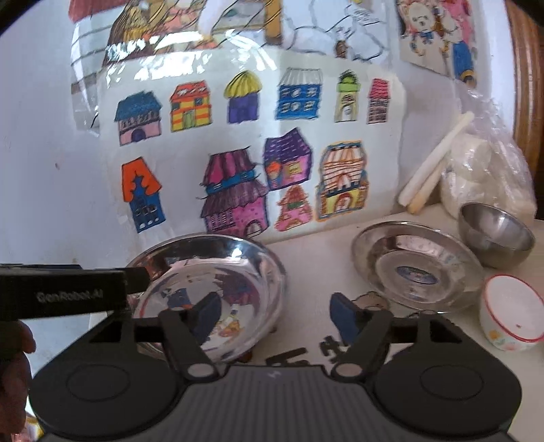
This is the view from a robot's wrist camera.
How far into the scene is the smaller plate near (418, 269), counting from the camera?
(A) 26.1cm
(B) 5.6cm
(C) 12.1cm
A
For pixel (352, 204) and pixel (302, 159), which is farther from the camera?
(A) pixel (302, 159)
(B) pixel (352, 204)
B
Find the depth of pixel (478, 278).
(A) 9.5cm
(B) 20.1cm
B
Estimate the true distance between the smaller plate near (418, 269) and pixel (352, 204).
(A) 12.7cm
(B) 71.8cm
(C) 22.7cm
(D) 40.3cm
A
